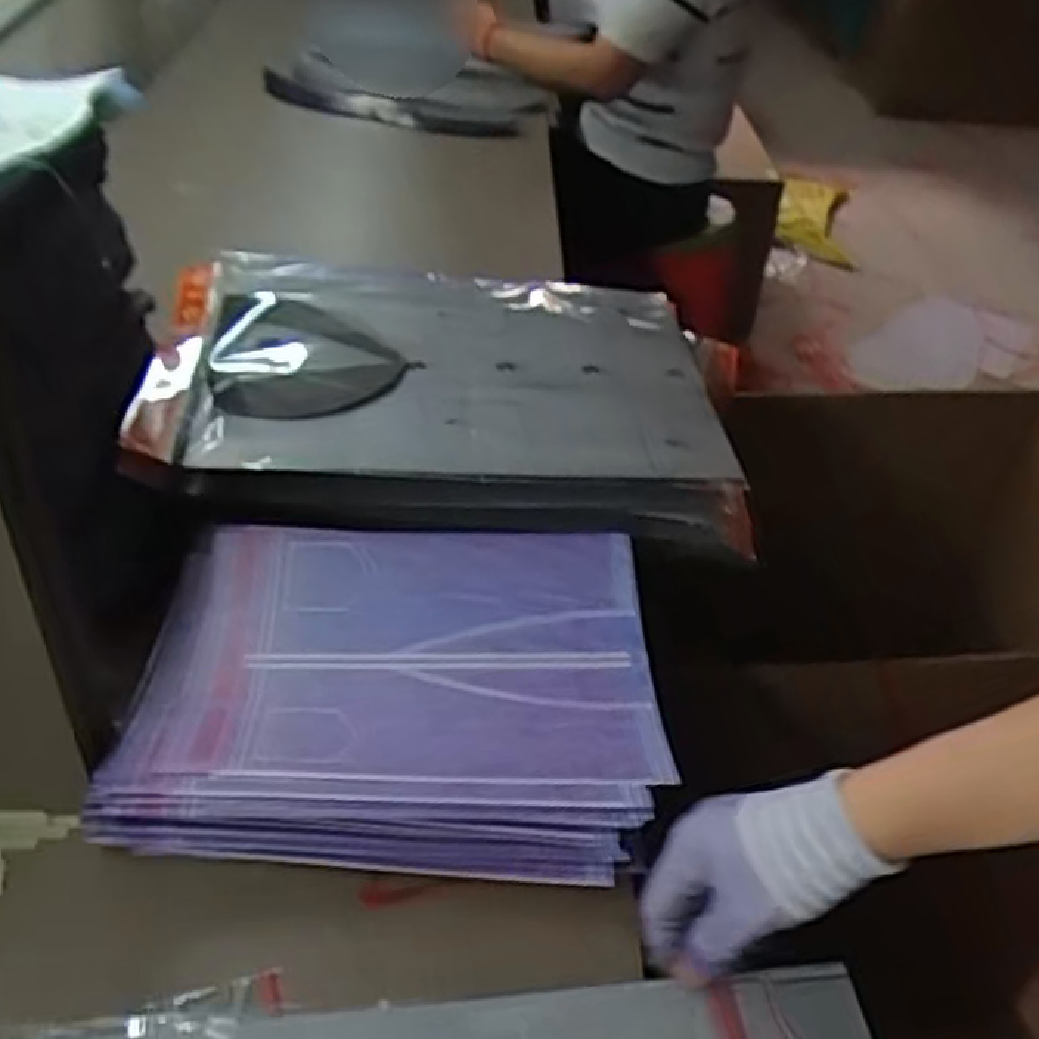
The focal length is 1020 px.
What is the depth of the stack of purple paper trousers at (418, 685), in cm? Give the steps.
Endpoints: (98, 768), (678, 779)
Physical size ~ 34.9 cm
Size in the image = sqrt((678 - 98)**2 + (779 - 768)**2) = 580 px
Depth = focal length * physical size / size in the image = 1020 * 34.9 / 580 = 61.4 cm
